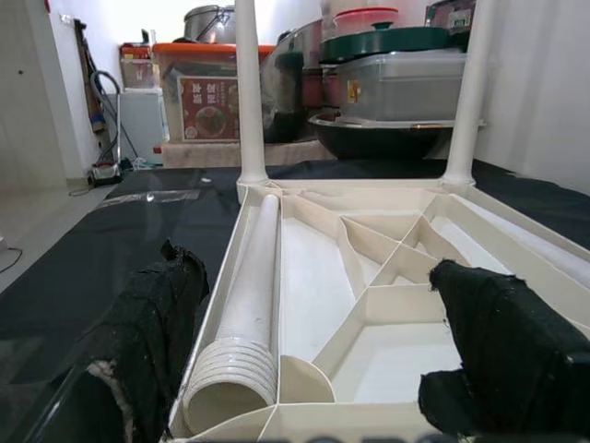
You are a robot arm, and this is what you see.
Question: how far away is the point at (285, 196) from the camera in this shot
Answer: 21.6 inches

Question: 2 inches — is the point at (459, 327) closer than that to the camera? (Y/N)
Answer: N

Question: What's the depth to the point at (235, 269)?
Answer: 12.9 inches

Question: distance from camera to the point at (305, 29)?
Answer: 43.8 inches

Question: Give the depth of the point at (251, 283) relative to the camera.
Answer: 11.7 inches

